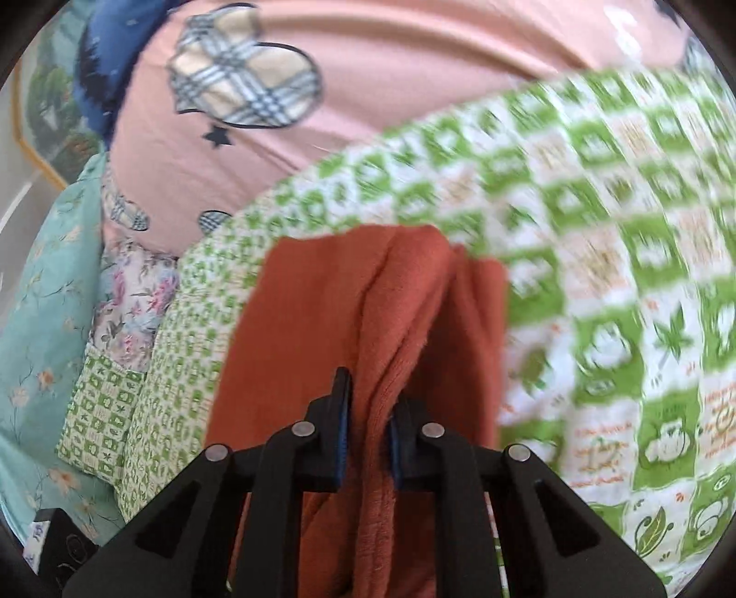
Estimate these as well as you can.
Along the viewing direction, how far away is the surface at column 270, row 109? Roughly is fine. about 9 inches
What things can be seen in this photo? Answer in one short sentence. There is a rust-red cloth, a checked bedspread, a heart-print fabric, floral fabrics and a black gripper.
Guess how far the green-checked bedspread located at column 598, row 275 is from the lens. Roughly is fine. about 4 inches
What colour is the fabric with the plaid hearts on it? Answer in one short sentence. The fabric with the plaid hearts is pink.
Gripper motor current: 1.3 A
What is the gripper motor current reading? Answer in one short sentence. The gripper motor current is 1.3 A.
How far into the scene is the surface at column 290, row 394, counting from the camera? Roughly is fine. about 7 inches
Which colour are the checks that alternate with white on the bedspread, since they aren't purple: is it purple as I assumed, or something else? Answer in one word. Green
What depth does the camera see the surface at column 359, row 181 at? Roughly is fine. about 10 inches
